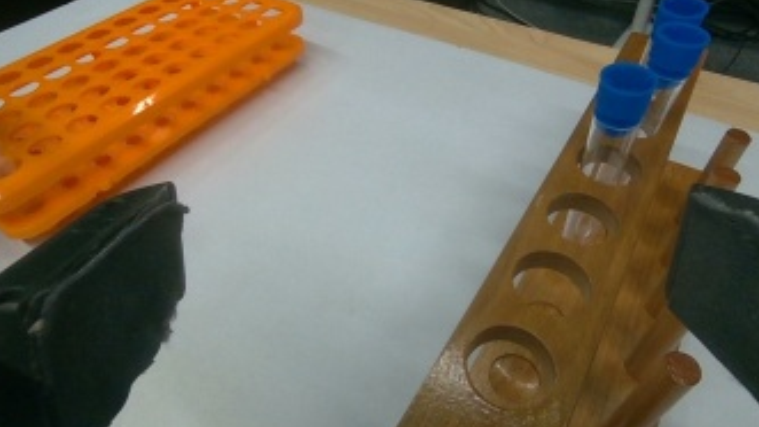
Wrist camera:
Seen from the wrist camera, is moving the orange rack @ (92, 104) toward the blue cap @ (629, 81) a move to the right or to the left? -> Right.
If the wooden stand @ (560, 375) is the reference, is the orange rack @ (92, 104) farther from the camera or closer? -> Farther.
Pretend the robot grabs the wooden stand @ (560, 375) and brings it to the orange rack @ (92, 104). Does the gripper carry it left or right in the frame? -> Left.
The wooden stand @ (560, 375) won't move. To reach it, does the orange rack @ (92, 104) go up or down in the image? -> Down.
